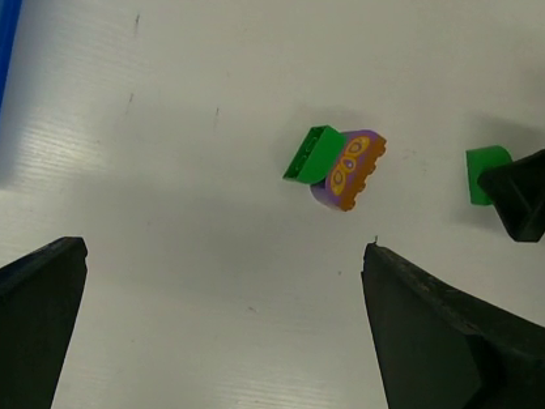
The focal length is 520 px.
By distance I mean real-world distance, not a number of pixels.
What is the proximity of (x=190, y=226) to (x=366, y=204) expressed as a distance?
0.481 ft

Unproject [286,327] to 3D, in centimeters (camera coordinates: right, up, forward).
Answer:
(1.1, -9.9, 41.6)

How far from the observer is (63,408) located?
36.8cm

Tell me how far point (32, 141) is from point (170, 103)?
0.101 metres

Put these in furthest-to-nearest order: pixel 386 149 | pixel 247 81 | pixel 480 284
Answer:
1. pixel 480 284
2. pixel 386 149
3. pixel 247 81

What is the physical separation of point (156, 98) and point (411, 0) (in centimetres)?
22.5

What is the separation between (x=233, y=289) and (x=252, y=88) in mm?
156

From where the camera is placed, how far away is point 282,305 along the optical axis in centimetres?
41.4

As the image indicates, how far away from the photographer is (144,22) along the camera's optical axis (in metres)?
0.362

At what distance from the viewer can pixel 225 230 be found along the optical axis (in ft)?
1.292

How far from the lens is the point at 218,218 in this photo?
1.284 feet

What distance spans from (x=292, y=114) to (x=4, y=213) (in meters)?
0.223

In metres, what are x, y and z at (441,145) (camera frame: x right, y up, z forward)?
(0.143, 0.050, 0.444)

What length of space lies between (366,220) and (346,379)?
0.443 ft

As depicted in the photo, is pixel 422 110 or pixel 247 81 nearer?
pixel 247 81

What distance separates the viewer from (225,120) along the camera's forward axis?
0.387m

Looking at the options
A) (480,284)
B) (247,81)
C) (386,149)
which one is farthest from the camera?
(480,284)

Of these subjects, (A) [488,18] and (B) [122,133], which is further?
(A) [488,18]

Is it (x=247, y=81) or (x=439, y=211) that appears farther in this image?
(x=439, y=211)

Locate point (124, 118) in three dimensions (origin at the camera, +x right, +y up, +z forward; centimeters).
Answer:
(-10.7, 6.2, 36.4)

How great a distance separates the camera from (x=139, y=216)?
373mm

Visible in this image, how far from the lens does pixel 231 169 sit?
15.40 inches

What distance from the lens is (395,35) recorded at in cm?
42.3
